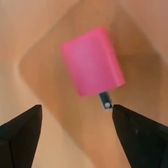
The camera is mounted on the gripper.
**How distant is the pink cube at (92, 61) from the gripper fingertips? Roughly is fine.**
About 4 cm.

